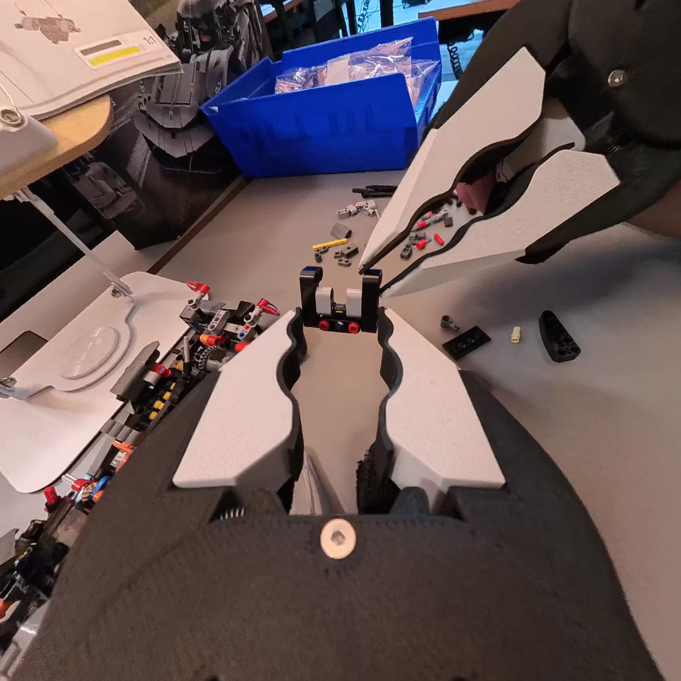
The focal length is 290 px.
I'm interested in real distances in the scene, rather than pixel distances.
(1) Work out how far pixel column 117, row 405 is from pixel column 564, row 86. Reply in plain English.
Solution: I get 0.359 metres.
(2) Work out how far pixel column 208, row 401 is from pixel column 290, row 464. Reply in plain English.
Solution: I get 0.030 metres.
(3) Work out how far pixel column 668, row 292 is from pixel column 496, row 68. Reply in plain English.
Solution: I get 0.216 metres.
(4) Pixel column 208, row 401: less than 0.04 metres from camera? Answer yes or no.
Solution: no
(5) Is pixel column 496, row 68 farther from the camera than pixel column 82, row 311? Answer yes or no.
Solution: no
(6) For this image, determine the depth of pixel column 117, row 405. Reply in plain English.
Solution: 0.254 metres or so.
